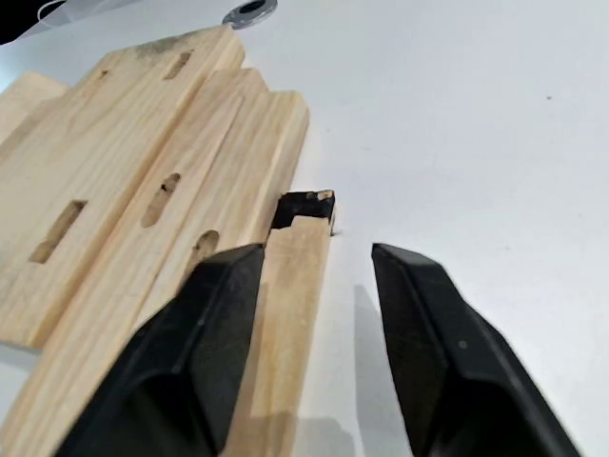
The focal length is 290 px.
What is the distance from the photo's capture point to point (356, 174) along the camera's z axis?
0.146m

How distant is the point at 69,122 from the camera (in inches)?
7.91

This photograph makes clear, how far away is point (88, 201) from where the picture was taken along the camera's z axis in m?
0.145

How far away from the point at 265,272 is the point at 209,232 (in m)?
0.030

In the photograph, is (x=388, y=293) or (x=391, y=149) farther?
(x=391, y=149)

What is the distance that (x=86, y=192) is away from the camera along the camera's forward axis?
0.150 meters

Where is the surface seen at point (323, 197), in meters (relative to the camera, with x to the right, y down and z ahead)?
(0.007, -0.022, 0.135)

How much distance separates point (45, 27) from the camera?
1.682 feet

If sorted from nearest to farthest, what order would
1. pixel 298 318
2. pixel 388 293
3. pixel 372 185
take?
pixel 388 293, pixel 298 318, pixel 372 185

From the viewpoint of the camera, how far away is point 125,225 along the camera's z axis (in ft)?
0.436

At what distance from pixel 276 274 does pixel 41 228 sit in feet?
0.407

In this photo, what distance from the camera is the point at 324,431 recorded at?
3.62 inches

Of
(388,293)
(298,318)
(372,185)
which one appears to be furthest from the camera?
(372,185)

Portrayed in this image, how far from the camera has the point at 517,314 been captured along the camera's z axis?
9.8cm

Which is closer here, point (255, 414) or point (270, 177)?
point (255, 414)

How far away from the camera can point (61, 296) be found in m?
0.121

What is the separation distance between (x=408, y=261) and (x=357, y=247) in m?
0.049

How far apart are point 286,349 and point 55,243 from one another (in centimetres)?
12.8

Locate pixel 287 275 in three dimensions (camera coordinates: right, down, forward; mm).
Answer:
(-8, 13, 118)

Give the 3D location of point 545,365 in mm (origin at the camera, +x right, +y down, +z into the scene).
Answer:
(73, 38, 89)

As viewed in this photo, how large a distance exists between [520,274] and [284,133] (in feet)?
0.391

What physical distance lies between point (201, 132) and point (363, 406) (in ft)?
0.498
